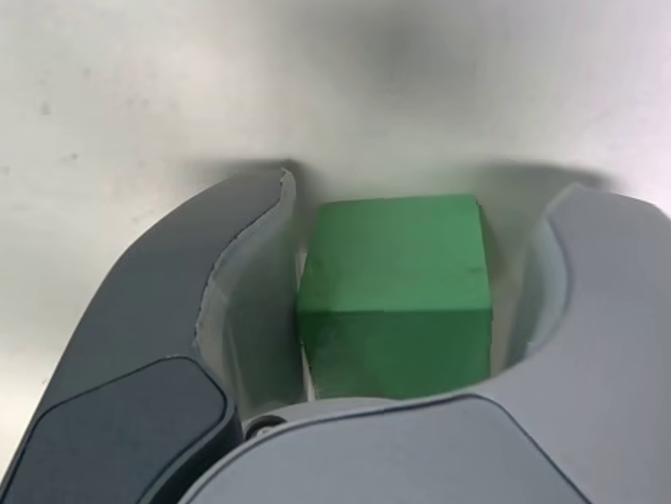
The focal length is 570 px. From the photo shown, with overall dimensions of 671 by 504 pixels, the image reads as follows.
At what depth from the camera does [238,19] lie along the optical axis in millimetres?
120

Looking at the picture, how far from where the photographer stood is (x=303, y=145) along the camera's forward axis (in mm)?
138

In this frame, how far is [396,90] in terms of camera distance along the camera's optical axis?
0.127 meters

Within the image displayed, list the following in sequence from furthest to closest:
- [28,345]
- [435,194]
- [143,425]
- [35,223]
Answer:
[28,345]
[35,223]
[435,194]
[143,425]

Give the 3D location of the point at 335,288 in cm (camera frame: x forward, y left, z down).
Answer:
(12.0, 0.0, 0.8)

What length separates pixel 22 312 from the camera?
194mm

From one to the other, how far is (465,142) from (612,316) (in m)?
0.069

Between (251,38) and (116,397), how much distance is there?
85 mm

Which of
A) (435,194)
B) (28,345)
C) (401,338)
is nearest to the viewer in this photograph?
(401,338)

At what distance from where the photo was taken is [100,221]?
0.530 ft

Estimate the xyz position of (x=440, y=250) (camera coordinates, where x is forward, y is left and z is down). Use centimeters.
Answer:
(12.6, -2.3, 0.0)

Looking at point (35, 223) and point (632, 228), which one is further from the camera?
point (35, 223)

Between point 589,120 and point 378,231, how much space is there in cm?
5.2

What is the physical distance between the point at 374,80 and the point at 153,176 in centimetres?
6.5

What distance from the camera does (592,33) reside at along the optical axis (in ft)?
0.378

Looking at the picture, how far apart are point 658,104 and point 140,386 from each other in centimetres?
11.8

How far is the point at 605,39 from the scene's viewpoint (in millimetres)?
116

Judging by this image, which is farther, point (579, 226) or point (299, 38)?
point (299, 38)

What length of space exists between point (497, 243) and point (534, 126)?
0.034 meters

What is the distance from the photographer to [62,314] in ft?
0.626

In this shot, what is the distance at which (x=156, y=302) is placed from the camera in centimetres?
8.3

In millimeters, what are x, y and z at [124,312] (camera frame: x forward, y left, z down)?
(82, 32, 9)

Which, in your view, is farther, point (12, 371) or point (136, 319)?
point (12, 371)
